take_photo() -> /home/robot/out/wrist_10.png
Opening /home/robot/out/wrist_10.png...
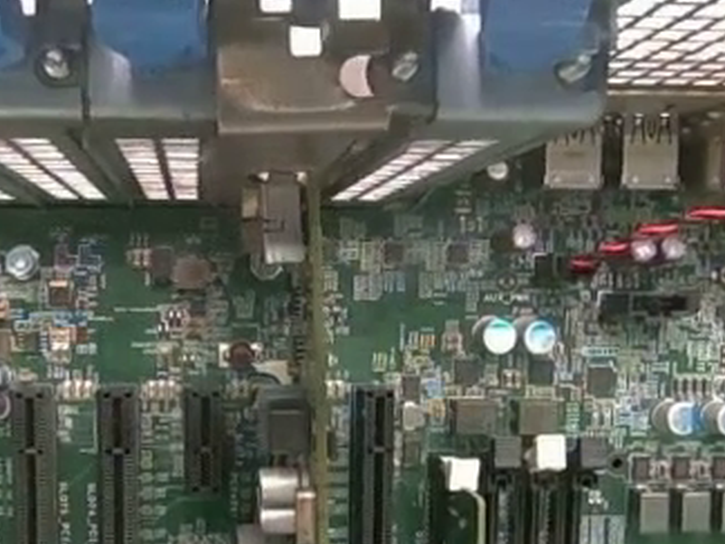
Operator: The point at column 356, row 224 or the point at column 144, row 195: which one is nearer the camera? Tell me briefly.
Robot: The point at column 144, row 195 is nearer.
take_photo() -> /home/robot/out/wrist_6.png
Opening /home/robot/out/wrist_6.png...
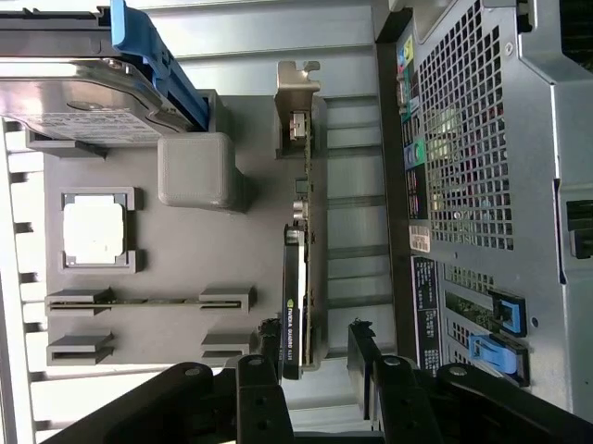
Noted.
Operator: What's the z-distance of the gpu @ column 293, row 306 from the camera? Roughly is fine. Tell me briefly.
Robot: It's 8 in away.
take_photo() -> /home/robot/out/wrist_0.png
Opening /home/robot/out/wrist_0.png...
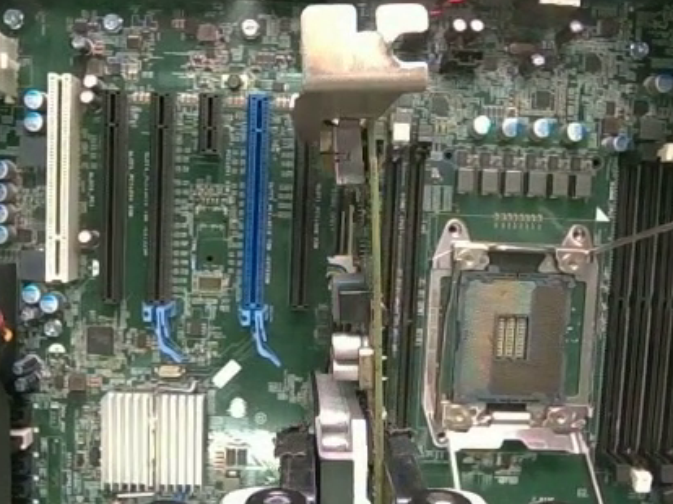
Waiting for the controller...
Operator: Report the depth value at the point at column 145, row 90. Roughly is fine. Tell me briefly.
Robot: Depth: 11 in.
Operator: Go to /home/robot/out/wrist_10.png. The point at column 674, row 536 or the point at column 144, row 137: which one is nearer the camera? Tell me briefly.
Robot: the point at column 144, row 137
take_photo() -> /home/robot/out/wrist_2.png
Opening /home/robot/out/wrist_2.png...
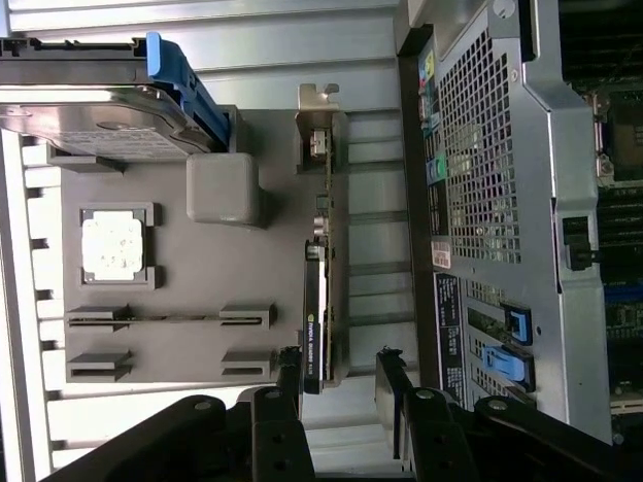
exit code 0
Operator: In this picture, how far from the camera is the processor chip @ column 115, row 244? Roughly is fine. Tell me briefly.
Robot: Looks like 11 in.
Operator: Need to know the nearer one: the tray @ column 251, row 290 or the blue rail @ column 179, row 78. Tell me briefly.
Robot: It looks like the blue rail is nearer.
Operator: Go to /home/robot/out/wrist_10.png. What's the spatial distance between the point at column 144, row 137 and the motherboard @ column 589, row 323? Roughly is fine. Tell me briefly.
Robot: That's roughly 6 in.
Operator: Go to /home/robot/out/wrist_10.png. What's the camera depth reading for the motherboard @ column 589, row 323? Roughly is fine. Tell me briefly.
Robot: About 9 in from the camera.
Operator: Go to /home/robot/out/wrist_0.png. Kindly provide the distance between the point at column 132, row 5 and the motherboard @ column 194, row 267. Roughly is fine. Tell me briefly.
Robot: That's roughly 5 in.
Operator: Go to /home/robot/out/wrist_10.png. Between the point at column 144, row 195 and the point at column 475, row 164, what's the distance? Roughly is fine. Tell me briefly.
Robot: That's roughly 3 in.
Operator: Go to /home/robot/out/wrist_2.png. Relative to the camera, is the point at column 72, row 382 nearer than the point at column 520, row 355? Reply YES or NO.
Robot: NO
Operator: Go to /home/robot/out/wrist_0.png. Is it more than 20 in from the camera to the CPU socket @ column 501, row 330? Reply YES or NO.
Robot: NO
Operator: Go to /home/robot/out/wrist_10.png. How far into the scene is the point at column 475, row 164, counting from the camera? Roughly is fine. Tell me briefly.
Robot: Estimated at 6 in.
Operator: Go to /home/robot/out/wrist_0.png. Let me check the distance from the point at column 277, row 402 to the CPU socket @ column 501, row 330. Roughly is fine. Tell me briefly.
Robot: approx 4 in
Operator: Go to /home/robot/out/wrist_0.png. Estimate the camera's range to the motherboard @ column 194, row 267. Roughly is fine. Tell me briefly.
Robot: That's 11 in.
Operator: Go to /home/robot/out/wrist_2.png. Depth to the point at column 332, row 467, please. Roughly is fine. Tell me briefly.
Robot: Estimated at 13 in.
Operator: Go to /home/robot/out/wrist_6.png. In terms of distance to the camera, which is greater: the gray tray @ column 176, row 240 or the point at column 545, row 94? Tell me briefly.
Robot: The gray tray @ column 176, row 240 is more distant.
